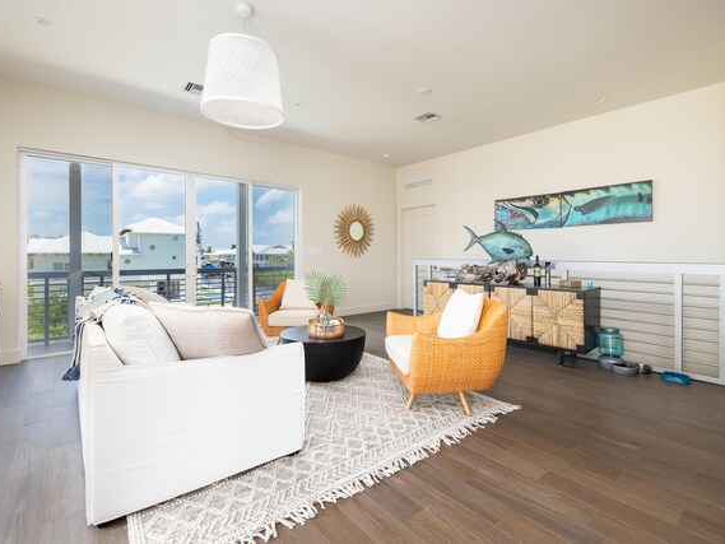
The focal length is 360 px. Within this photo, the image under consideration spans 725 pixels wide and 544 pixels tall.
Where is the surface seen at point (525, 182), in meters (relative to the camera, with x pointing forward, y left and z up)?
(5.31, -2.34, 1.29)

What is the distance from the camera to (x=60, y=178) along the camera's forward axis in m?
3.99

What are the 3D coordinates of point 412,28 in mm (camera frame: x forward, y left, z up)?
(2849, -384, 1904)

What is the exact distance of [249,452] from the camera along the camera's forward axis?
1804 mm

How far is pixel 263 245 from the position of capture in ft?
18.3

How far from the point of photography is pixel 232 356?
174cm

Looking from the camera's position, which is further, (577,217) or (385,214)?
(385,214)

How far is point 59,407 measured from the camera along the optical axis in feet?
8.64

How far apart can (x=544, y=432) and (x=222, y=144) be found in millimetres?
4967

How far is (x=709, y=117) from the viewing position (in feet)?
12.6

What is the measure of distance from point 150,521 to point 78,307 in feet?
6.36

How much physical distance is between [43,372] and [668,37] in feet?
20.4

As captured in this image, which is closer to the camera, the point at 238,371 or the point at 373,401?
the point at 238,371

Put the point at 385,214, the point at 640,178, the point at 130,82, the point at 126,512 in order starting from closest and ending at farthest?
the point at 126,512 < the point at 130,82 < the point at 640,178 < the point at 385,214

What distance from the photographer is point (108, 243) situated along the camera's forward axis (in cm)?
424

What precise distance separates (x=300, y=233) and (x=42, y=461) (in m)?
4.39

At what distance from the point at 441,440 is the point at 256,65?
262 centimetres

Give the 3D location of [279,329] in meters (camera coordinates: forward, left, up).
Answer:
(4.36, 1.01, -0.69)

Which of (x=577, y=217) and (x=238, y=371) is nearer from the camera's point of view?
(x=238, y=371)

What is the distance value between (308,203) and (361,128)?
5.12ft

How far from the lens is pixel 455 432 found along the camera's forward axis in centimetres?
229

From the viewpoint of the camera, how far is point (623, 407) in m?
2.76

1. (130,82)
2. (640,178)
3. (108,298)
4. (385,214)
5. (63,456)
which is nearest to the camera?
(63,456)
